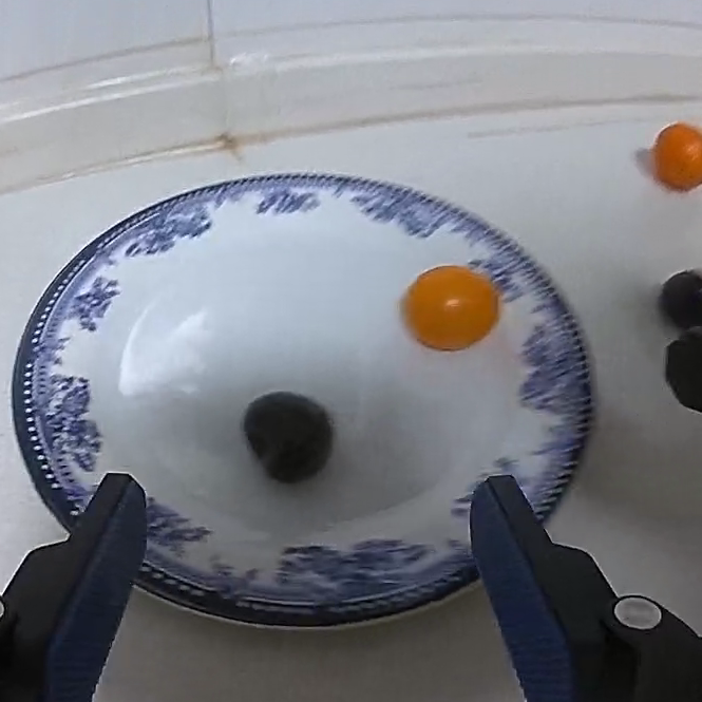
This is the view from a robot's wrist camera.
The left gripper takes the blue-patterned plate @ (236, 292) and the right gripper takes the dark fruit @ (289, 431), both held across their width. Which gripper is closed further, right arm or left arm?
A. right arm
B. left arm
A
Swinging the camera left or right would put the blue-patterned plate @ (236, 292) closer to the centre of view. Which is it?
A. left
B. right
A
